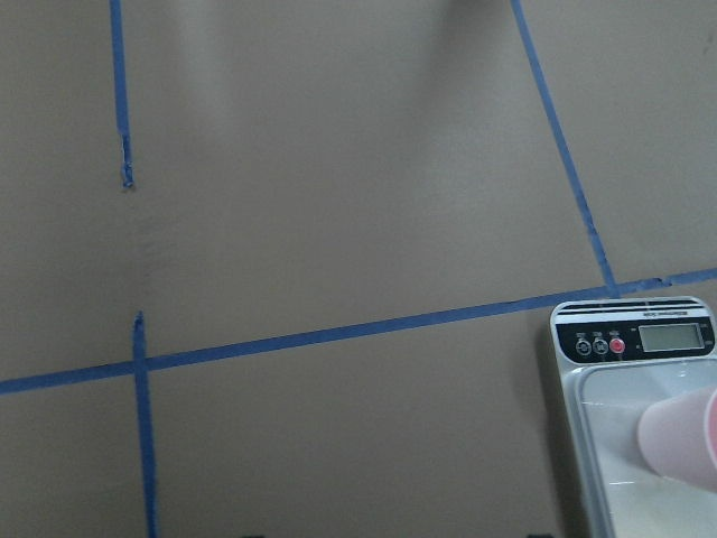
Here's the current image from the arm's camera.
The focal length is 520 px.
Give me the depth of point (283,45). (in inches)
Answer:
19.4 in
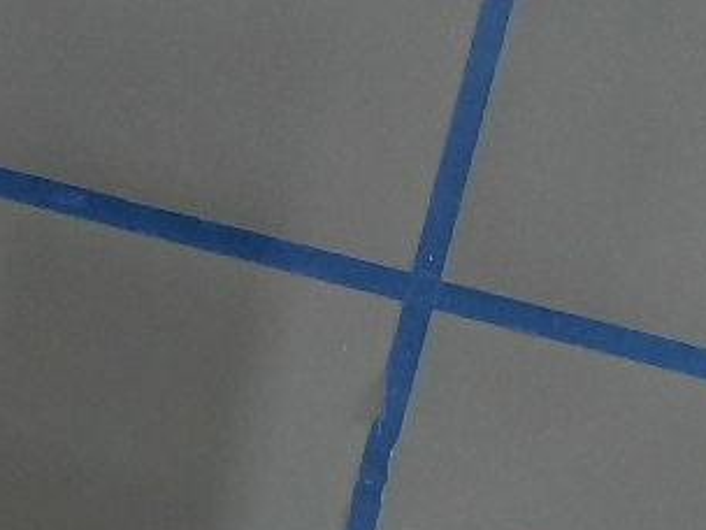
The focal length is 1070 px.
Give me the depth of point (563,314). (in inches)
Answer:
13.9 in
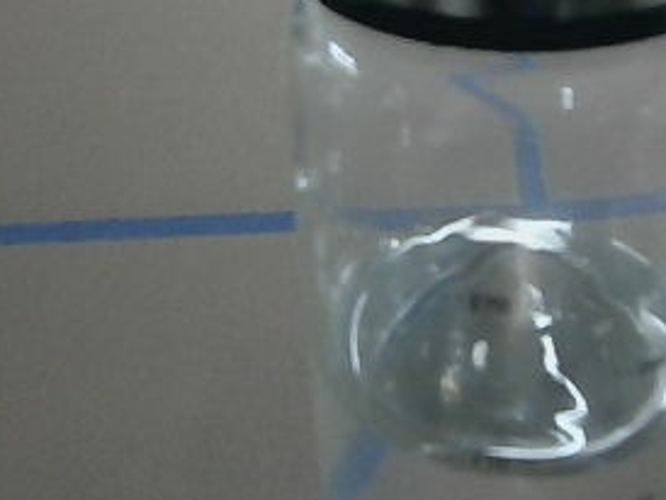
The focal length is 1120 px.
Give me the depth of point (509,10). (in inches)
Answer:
5.4 in
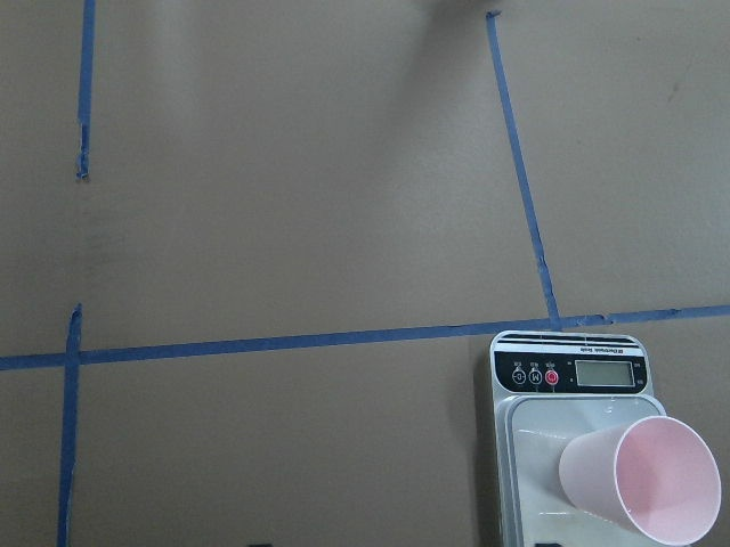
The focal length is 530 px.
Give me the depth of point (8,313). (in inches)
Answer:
15.5 in
